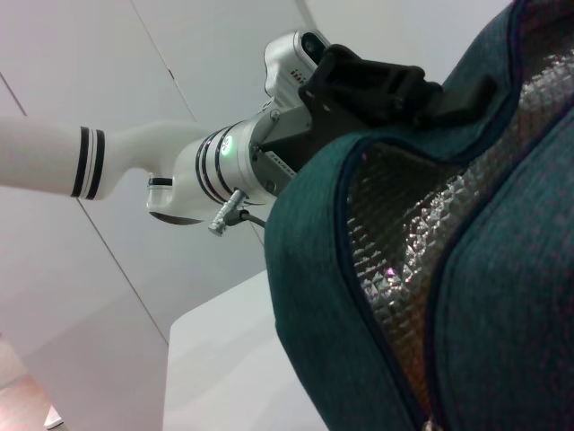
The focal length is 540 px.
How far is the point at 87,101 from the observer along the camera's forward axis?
4.507ft

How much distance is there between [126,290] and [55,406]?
38.9 centimetres

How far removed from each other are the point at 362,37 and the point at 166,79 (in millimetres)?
517

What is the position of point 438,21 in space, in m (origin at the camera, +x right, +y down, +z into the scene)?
(0.235, -0.317, 0.889)

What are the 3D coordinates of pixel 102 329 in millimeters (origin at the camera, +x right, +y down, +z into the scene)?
(-519, 307, 1491)

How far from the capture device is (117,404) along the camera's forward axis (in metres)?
1.541

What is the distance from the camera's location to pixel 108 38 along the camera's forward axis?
4.436ft

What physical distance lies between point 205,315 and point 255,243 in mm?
810

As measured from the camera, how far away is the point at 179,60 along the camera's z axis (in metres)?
1.383

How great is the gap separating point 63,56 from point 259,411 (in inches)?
47.14

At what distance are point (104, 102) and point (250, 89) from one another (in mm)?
370

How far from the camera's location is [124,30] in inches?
53.27

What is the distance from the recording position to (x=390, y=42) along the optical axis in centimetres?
107.7

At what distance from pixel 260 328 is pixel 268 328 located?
1.2 centimetres

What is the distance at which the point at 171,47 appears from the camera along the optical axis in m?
1.374

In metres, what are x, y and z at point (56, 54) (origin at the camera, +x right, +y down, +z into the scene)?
(-0.579, -0.399, 1.345)

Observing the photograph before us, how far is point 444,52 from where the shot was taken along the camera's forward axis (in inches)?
36.20

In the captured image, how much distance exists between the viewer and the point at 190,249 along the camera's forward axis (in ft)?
4.855
